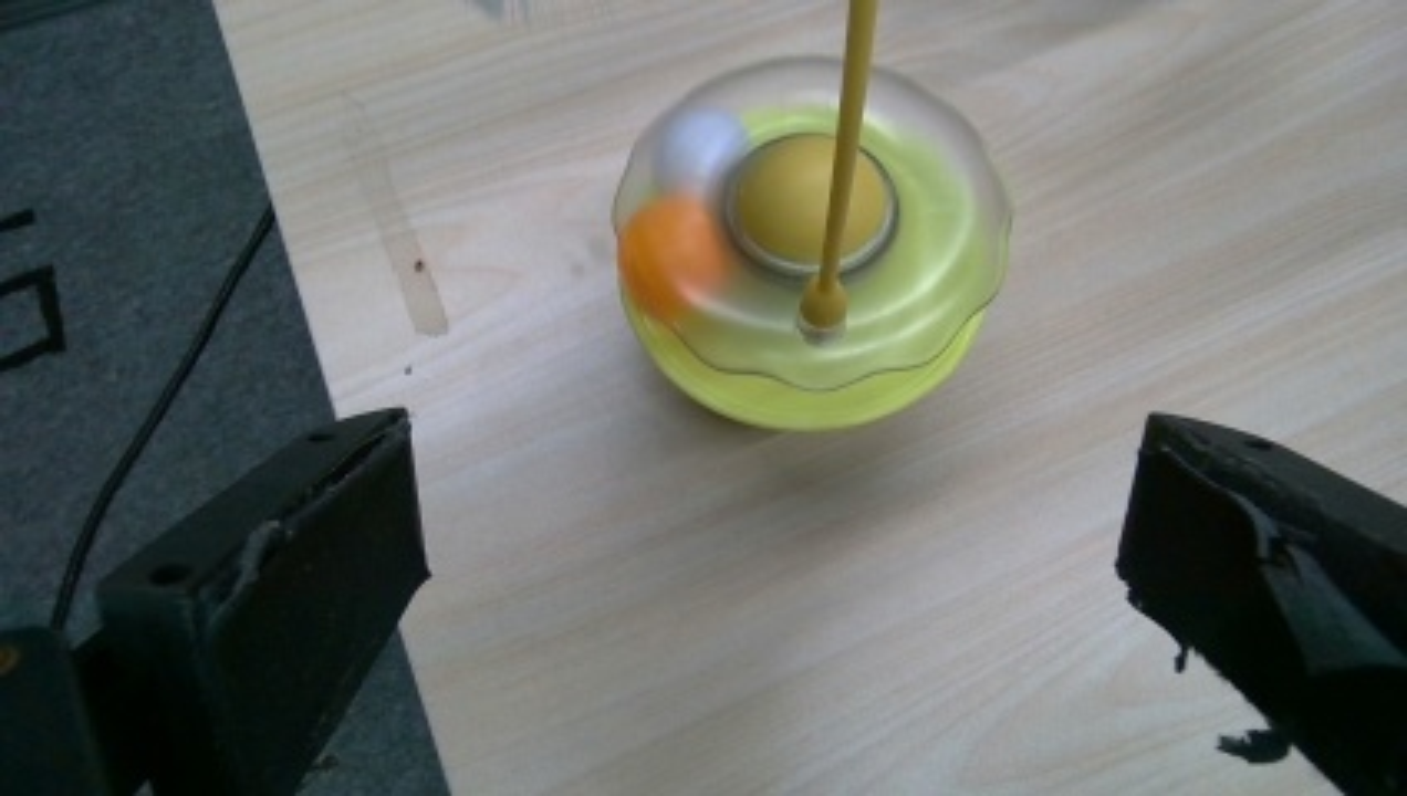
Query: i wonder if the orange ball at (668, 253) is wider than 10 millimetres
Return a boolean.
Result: True
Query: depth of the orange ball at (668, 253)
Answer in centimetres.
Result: 15
